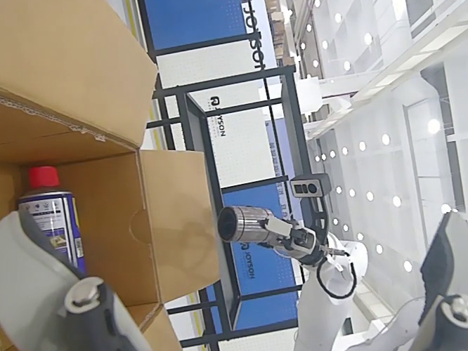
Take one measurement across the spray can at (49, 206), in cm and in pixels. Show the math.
True size ≈ 13.9 cm
Opposite edges: (28, 172), (84, 263)
Size in pixels = √((84 - 28)² + (263 - 172)²) = 107 px
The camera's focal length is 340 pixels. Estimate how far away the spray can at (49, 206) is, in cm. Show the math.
Depth = focal length × true size / size in pixels = 340 × 13.9 / 107 = 44.2 cm
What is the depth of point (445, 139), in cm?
521.4
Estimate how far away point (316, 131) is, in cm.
698.3
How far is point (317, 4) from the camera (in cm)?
620.3
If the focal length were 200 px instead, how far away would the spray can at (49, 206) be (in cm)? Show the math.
Depth = focal length × true size / size in pixels = 200 × 13.9 / 107 = 26.0 cm
